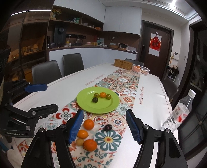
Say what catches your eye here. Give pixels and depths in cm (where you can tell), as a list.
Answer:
- dark plum (108, 127): 25.8 cm
- water bottle (181, 112)
- green plate (103, 107): 37.1 cm

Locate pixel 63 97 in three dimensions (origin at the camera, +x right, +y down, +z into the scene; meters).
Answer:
(-0.230, 0.049, 0.398)

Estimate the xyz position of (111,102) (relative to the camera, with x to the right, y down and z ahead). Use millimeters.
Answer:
(34, 71, 400)

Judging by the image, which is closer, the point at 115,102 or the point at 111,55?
the point at 115,102

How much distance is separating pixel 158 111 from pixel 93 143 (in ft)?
1.27

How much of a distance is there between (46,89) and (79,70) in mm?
1182

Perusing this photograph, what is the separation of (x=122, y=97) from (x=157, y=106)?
236mm

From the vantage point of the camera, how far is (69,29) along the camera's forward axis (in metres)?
1.24

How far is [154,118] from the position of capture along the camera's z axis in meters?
0.33

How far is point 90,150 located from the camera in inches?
6.85

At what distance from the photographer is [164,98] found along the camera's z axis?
50.8 centimetres

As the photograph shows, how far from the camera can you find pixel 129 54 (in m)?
1.80

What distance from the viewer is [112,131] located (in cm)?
26.5

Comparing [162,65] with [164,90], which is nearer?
[164,90]

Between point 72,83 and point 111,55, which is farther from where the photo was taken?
point 111,55

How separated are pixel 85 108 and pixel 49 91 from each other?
0.30 m

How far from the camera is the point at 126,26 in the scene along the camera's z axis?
1482 mm

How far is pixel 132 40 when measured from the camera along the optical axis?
1819 millimetres
